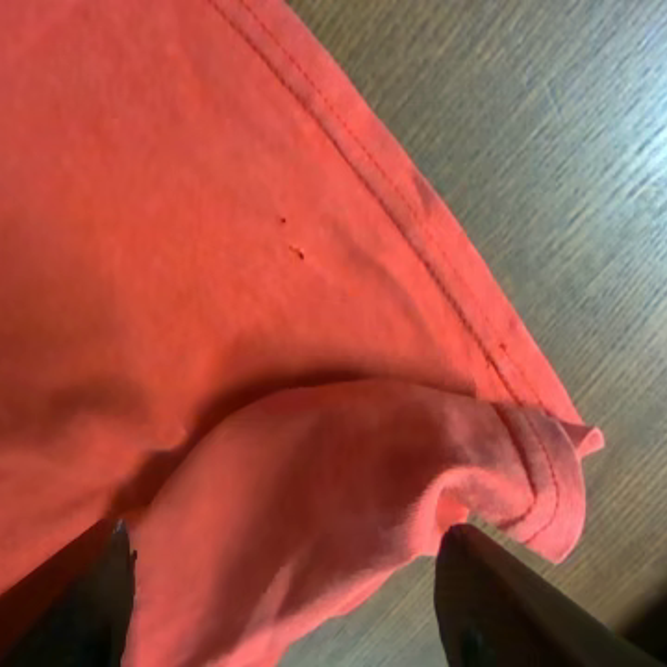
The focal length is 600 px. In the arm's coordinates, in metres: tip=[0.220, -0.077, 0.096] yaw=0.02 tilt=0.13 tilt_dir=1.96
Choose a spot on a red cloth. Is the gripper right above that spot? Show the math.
Red cloth: pixel (86, 252)
Spot straight below the gripper: (300, 335)
Offset right in the image ~ -0.069 m
Offset up in the image ~ 0.027 m
Image right, in the arm's axes = (cos(yaw), sin(yaw)) = (cos(0.02), sin(0.02)) = (1.000, 0.020)
Image up, in the arm's axes = (-sin(yaw), cos(yaw)) = (-0.020, 1.000)
Move = offset right * image right + offset up * image up = -0.069 * (1.000, 0.020) + 0.027 * (-0.020, 1.000) = (-0.070, 0.026) m
Goal = tip + move = (0.220, -0.077) + (-0.070, 0.026) = (0.150, -0.051) m
Length of the move = sqrt((-0.070)**2 + 0.026**2) = 0.075 m
Lined up (within 0.02 m)? 0.075 >= 0.02, so no
